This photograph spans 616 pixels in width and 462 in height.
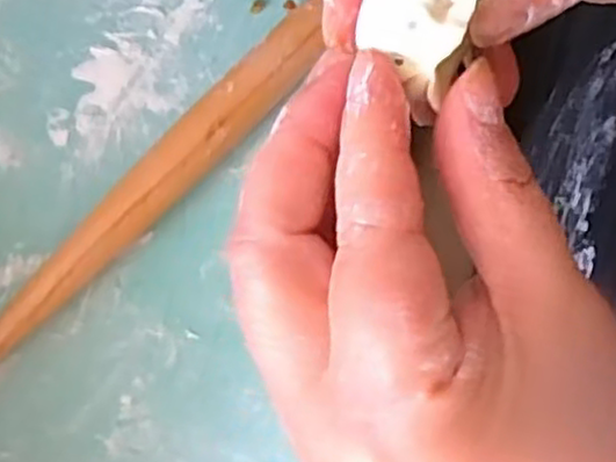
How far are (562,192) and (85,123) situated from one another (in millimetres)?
230

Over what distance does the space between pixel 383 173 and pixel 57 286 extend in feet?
0.837

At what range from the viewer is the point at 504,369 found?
0.148 meters

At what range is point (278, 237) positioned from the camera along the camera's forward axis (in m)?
0.162

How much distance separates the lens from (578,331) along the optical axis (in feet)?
0.516

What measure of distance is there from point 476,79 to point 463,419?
6.7 cm

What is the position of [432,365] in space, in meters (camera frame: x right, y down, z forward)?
(0.022, 0.023, 0.142)

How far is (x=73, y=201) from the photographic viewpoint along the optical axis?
1.308 feet

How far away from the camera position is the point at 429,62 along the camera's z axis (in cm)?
16.2

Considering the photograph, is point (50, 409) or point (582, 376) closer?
point (582, 376)

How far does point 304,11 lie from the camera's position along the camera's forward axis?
372mm

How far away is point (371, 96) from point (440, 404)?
0.060 m

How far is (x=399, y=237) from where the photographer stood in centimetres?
14.9

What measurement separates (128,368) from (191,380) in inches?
1.17

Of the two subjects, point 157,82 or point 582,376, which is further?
point 157,82

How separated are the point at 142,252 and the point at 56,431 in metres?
0.087

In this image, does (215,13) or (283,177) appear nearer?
(283,177)

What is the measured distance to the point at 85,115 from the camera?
40.6cm

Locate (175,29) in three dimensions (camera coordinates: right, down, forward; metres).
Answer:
(-0.064, -0.100, 0.406)

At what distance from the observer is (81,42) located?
41.1 cm

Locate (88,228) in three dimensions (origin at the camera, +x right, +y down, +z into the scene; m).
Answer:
(-0.095, -0.002, 0.373)
